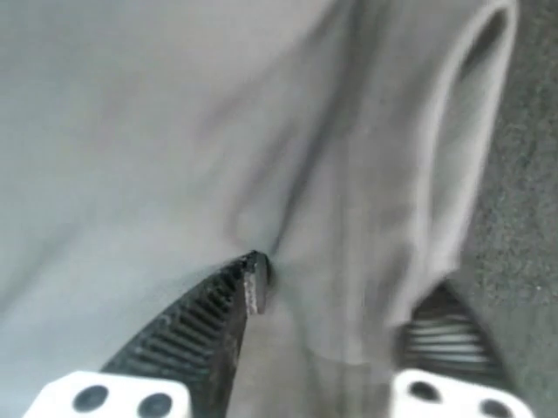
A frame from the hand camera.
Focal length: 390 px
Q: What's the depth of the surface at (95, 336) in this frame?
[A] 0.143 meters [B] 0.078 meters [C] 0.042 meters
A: A
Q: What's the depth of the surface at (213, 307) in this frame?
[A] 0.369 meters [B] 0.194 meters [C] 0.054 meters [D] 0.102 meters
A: D
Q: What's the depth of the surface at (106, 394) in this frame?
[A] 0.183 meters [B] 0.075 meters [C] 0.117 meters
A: B
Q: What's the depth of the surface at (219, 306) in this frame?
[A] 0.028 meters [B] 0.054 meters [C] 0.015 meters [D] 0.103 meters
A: D
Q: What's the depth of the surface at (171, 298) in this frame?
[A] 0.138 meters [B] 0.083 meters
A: A
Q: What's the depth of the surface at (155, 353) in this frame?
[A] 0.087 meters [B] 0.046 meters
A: A
